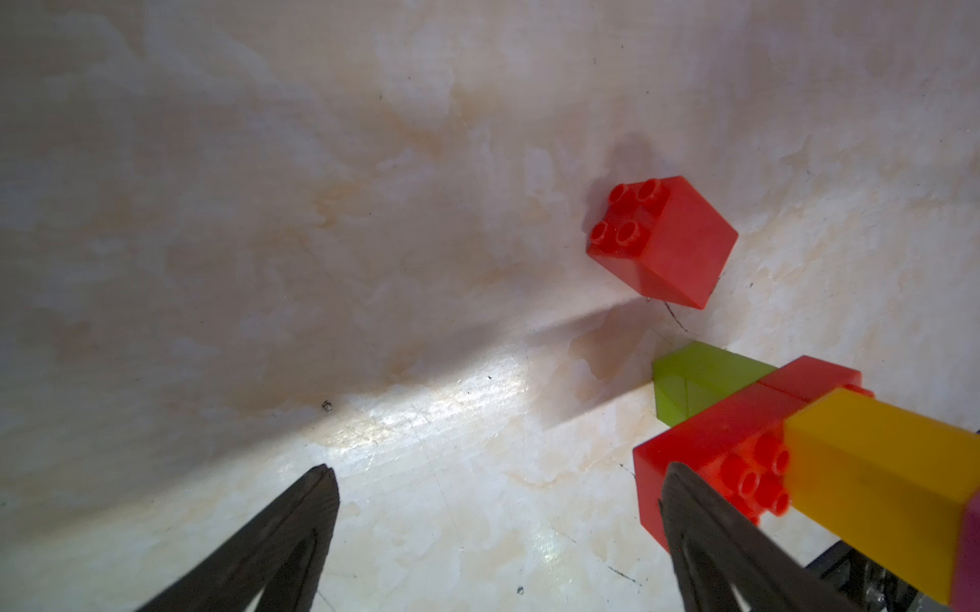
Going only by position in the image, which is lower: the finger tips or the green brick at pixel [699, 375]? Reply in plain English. In the image, the finger tips appear lower than the green brick at pixel [699, 375].
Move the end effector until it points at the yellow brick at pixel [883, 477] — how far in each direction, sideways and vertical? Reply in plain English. For the TCP to aim directly at the yellow brick at pixel [883, 477], the required in-plane correction is 108 millimetres right and 2 millimetres up.
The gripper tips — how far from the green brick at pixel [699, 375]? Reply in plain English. The green brick at pixel [699, 375] is located 112 millimetres from the end effector's fingertips.
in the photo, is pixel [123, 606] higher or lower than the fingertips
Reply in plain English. In the photo, pixel [123, 606] appears lower than the fingertips.
